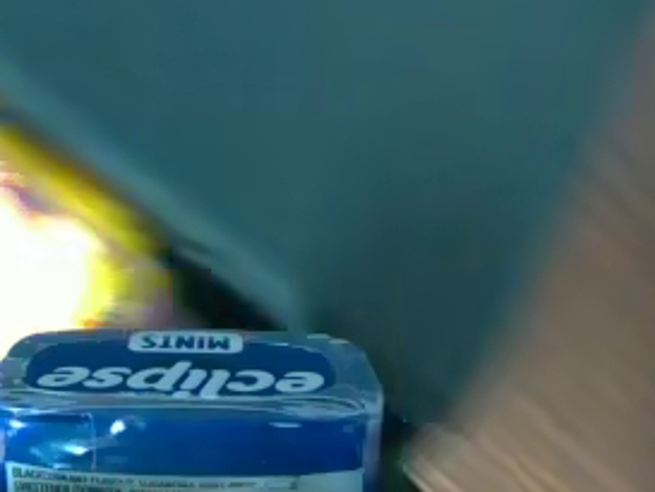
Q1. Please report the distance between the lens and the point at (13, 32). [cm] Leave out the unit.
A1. 19.0

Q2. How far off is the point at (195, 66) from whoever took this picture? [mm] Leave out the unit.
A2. 211

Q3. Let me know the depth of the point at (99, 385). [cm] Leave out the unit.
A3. 7.2

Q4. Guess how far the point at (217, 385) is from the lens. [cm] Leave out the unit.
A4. 7.4

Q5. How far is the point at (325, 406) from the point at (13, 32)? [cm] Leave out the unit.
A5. 15.9

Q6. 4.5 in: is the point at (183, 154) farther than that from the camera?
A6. Yes

